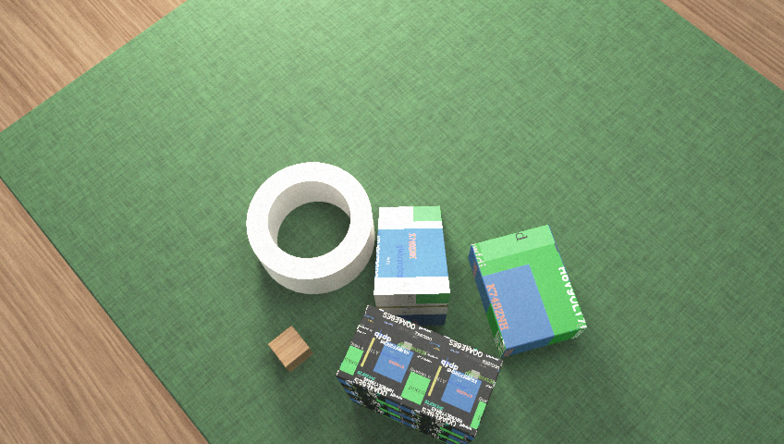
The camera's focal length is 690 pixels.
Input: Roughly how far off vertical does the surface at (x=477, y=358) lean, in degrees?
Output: 90°
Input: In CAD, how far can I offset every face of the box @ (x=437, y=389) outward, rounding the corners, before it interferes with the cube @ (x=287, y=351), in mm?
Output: 50 mm
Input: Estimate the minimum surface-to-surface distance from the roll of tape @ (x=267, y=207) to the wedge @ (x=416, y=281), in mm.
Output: 5 mm
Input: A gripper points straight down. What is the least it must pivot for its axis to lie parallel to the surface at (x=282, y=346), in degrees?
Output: 90°
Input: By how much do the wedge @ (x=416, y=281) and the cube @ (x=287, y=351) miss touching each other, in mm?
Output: 66 mm
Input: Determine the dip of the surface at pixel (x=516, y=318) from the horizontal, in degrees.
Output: 0°
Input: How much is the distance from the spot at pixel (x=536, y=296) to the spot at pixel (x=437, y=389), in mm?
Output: 165 mm
